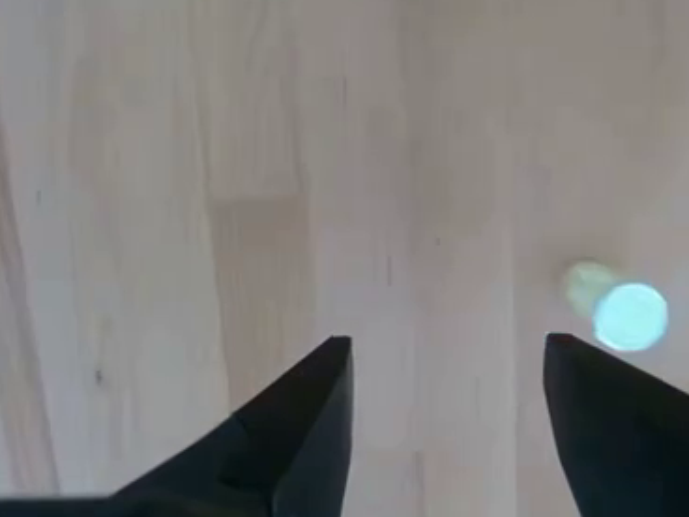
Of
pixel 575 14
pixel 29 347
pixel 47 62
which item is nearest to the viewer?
pixel 575 14

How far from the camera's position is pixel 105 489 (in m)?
0.326

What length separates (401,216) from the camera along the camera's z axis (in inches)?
11.13

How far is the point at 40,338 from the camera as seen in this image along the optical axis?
31.4 cm

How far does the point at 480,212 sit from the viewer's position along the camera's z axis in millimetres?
278

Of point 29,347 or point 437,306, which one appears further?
point 29,347

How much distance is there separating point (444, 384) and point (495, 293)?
0.052 metres

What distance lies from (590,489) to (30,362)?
0.303 m

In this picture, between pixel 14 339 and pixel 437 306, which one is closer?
pixel 437 306

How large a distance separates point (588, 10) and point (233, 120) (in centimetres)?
16.7

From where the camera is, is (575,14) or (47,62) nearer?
(575,14)

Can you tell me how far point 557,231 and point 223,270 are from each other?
0.160 m

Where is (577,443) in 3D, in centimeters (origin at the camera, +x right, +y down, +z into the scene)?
(3.5, 2.8, 8.8)

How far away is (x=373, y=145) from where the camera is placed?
27.8 cm

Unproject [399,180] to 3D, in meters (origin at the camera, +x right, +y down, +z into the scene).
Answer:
(0.026, -0.036, 0.280)

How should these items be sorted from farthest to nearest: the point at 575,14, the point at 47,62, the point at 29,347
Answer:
the point at 29,347
the point at 47,62
the point at 575,14

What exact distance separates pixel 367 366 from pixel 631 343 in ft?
0.417

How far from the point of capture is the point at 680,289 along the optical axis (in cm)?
27.4

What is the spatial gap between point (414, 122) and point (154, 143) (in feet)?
0.399

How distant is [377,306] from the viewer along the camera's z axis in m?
0.292

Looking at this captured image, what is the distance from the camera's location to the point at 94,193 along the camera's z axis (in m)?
0.297

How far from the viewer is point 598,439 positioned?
0.267 ft

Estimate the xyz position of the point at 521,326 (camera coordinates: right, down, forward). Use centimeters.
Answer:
(8.6, 3.3, 28.6)
